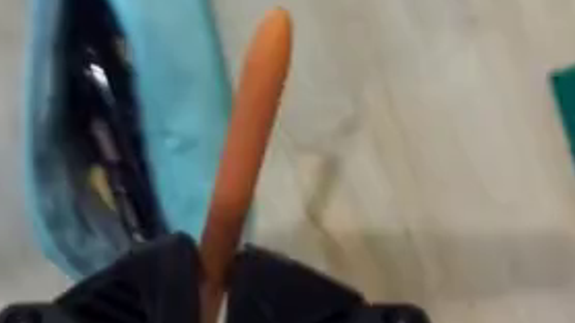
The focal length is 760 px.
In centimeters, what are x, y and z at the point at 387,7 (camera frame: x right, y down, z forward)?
(5.3, -8.3, 42.4)

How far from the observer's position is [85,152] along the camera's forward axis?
1.239 ft

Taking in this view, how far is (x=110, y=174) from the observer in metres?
0.376

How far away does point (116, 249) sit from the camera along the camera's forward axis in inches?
14.40

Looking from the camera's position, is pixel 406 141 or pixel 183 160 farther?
pixel 406 141

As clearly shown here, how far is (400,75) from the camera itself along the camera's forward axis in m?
0.423

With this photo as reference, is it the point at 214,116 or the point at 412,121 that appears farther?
the point at 412,121

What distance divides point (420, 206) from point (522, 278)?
0.066 m

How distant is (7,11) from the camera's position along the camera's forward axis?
1.367 feet

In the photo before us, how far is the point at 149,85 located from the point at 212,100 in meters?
0.038

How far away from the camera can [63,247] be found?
331mm

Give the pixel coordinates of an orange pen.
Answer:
(243,135)

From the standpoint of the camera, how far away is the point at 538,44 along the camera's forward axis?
42.6cm

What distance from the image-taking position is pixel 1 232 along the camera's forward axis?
41.2 centimetres

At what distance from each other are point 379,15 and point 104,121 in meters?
0.160

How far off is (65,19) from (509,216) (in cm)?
25.3

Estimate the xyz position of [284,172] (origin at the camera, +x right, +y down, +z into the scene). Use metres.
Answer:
(-0.002, 0.006, 0.419)

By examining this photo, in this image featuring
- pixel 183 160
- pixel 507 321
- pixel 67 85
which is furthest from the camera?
pixel 507 321
